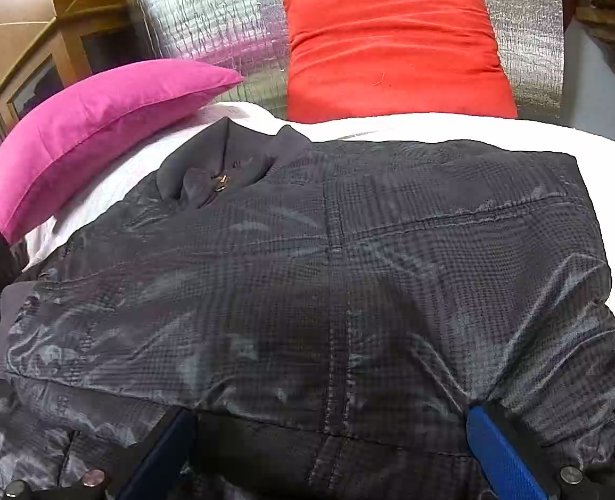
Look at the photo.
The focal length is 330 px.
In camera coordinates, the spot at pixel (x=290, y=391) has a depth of four inches.
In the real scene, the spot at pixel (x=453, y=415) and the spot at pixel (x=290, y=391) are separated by two inches, point to point.
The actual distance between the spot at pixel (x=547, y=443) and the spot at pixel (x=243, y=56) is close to thirty-five inches.
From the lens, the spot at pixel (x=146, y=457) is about three inches away.
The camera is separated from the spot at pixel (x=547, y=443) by three inches.
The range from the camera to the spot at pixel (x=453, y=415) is four inches.
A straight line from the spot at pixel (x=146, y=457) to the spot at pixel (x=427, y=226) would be six inches long.
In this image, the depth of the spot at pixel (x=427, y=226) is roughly six inches.
